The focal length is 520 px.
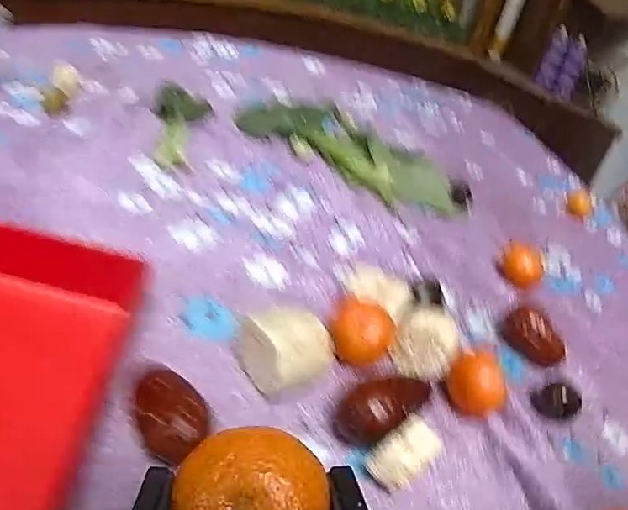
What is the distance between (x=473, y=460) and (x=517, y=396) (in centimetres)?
6.4

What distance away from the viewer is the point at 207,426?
180mm

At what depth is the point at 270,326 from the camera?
0.710 ft

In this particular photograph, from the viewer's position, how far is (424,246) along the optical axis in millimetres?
369

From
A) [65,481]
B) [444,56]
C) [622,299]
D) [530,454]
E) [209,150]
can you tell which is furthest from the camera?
[444,56]

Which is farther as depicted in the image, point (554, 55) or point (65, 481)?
point (554, 55)

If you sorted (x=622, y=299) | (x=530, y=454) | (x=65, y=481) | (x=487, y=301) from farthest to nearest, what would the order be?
(x=622, y=299) > (x=487, y=301) > (x=530, y=454) > (x=65, y=481)

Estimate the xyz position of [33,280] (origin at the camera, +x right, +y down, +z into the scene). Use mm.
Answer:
(-137, 8, 227)

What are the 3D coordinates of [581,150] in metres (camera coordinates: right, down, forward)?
(0.933, -0.395, 1.616)

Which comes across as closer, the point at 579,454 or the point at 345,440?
the point at 345,440

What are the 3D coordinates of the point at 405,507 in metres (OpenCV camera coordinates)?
(0.041, 0.103, 0.196)

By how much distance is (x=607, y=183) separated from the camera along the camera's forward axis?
5.454 feet

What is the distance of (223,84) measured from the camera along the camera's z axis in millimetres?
536

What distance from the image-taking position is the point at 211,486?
9.5 centimetres

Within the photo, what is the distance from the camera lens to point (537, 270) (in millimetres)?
362

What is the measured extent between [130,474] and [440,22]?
61.93 inches

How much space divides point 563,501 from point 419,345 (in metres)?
0.114

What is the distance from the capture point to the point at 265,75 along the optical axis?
592mm

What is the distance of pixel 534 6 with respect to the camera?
1512mm

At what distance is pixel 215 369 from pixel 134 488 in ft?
0.233

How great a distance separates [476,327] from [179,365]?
0.615 feet

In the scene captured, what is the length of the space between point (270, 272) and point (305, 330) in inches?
3.03

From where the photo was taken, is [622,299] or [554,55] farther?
[554,55]
